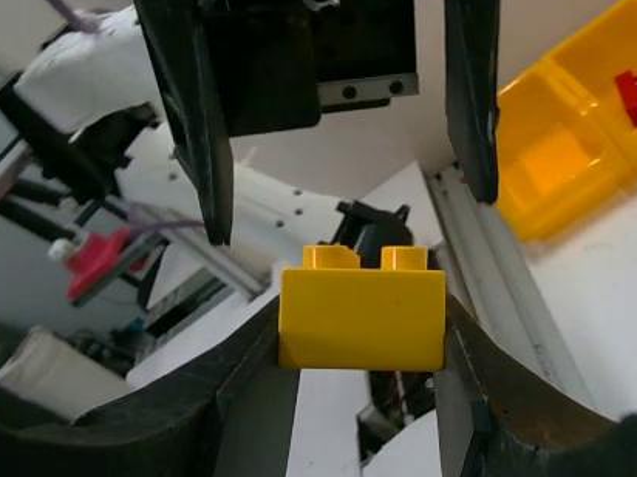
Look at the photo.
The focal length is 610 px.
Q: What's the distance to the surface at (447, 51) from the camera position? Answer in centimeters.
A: Close to 21.6 cm.
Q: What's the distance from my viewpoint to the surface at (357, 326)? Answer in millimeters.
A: It's roughly 113 mm from the lens.
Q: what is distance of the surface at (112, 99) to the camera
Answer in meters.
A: Approximately 0.456 m.
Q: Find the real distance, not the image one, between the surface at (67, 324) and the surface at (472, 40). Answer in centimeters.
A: About 275.2 cm.
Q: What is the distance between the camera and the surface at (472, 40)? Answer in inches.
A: Roughly 7.6 in from the viewpoint.
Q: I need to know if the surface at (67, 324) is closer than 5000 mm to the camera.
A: yes
